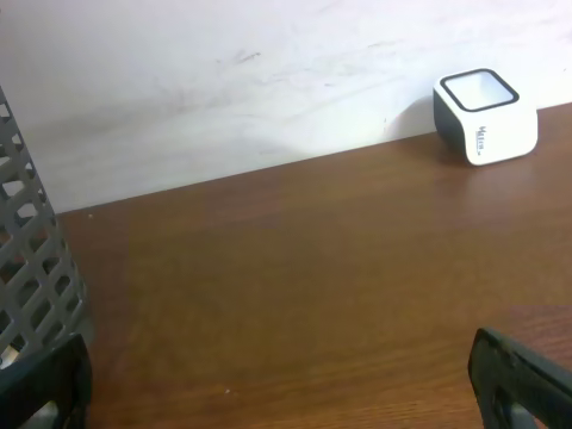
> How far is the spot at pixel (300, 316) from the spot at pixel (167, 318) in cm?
13.2
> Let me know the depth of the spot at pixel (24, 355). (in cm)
28.2
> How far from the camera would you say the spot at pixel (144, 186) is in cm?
65.5
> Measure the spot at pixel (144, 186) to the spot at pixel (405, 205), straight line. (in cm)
43.2
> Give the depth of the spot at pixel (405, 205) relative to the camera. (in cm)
45.2
